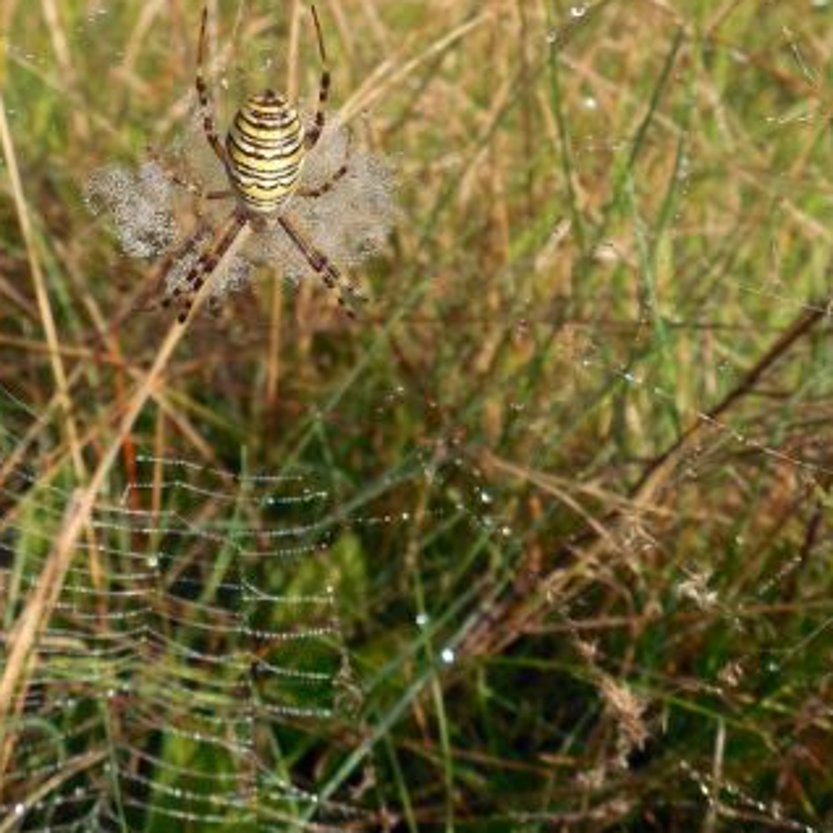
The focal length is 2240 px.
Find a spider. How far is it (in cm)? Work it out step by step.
Pixel: (258, 187)
Edges: (184, 323), (313, 6)
Apparent span = sqrt((313 - 184)**2 + (323 - 6)**2) = 342 px
Physical span ~ 4.0 cm
Distance from the camera = focal length * physical span / apparent span = 2240 * 4.0 / 342 = 26.2 cm
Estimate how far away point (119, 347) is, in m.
0.30
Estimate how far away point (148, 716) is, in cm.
28.7
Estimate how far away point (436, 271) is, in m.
0.30
